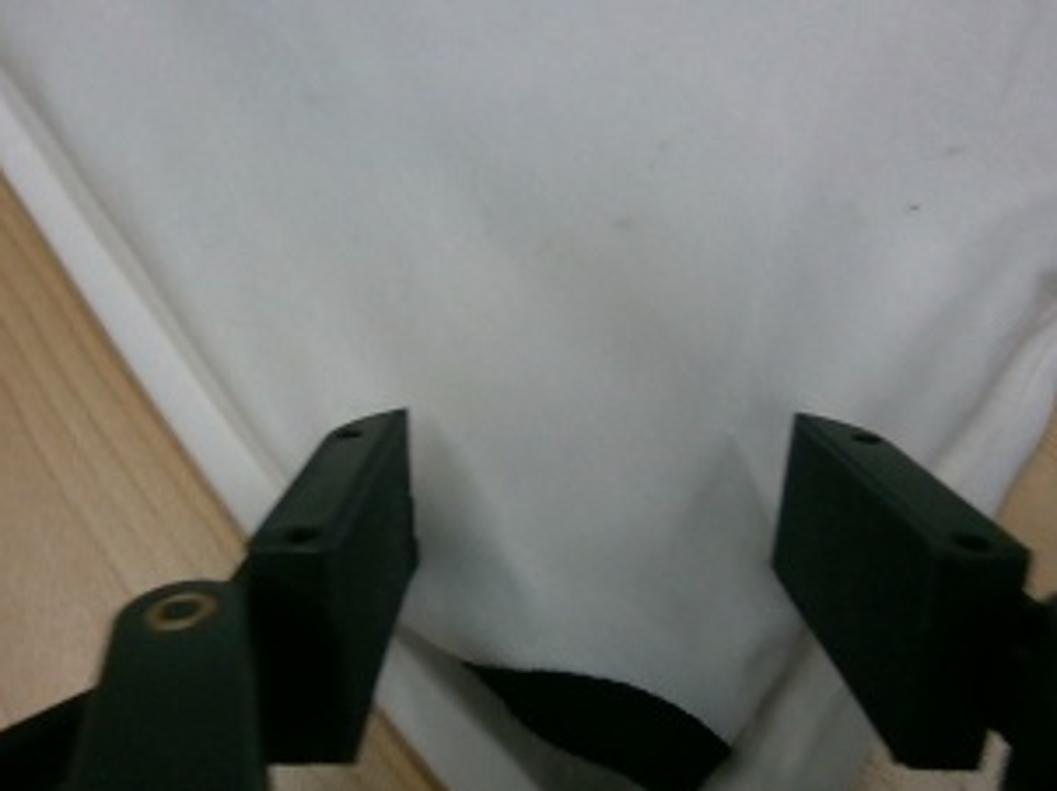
Along the camera's viewing axis, the black-trimmed strap is 8.9cm out.
Measured along its longest side, the black-trimmed strap is about 2.8cm.
